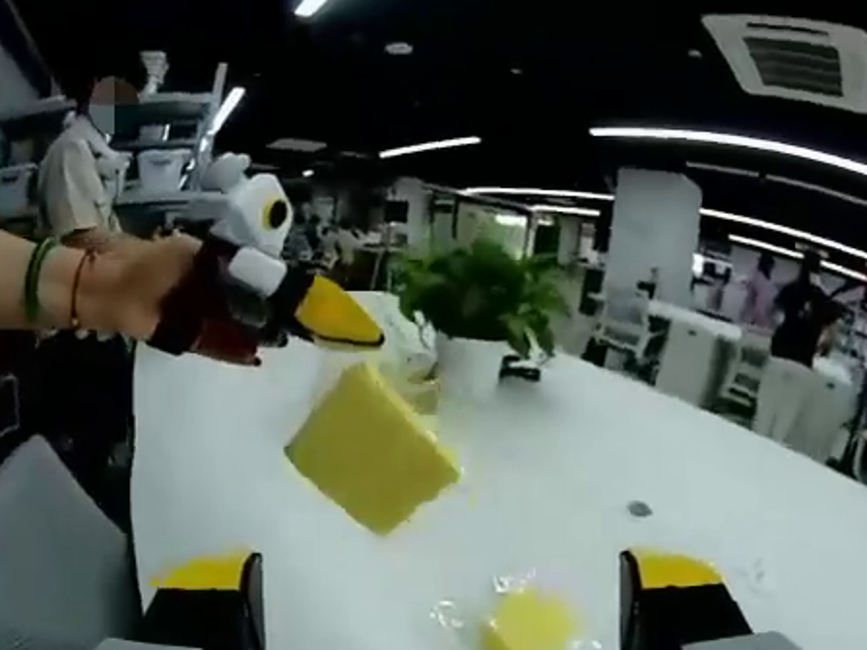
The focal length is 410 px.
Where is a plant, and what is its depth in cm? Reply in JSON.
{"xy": [480, 292], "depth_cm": 74.2}
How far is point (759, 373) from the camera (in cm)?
228.8
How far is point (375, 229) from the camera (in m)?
5.77
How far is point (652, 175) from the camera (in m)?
4.76
